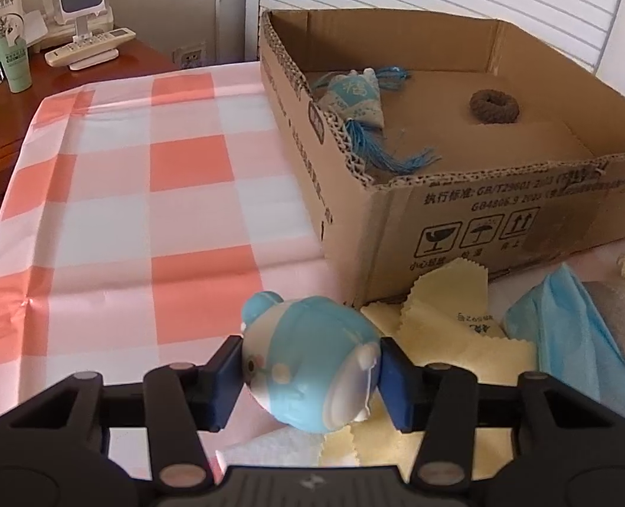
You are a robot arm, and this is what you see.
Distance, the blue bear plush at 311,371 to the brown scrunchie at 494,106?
Around 28.7 centimeters.

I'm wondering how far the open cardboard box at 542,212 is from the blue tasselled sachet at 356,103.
Close to 15.1 centimeters.

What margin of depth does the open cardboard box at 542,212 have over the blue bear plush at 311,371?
That's about 7.3 centimeters.

